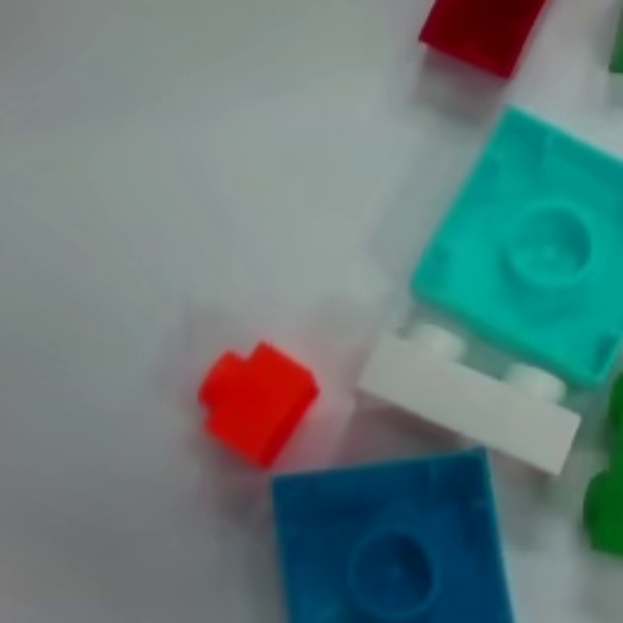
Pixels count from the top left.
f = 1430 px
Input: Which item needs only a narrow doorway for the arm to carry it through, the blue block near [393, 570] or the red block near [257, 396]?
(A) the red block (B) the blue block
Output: (A)
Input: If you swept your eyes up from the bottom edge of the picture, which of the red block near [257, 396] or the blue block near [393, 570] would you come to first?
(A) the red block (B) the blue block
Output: (B)
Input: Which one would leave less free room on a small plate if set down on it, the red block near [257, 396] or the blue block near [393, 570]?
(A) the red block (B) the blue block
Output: (B)
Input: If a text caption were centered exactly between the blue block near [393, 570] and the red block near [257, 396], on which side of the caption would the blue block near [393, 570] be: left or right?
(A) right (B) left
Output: (A)
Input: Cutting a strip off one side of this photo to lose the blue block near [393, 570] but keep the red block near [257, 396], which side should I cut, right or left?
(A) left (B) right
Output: (B)
